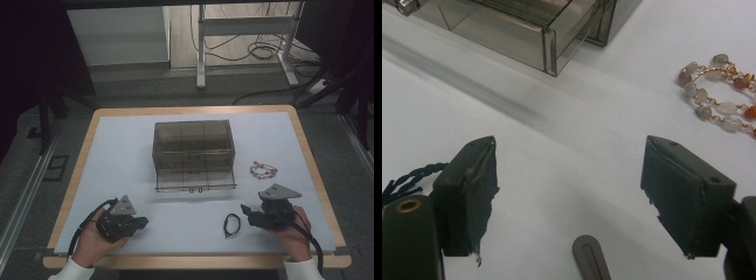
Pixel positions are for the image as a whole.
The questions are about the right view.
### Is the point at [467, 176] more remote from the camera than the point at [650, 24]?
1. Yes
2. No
2. No

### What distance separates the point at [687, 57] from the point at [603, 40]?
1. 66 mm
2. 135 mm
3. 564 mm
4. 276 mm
1. 66 mm

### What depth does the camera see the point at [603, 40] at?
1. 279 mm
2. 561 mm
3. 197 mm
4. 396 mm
3. 197 mm

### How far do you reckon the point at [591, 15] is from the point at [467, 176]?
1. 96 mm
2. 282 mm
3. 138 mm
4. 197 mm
3. 138 mm

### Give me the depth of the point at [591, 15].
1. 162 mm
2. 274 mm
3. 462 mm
1. 162 mm

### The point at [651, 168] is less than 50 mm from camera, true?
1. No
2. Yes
1. No

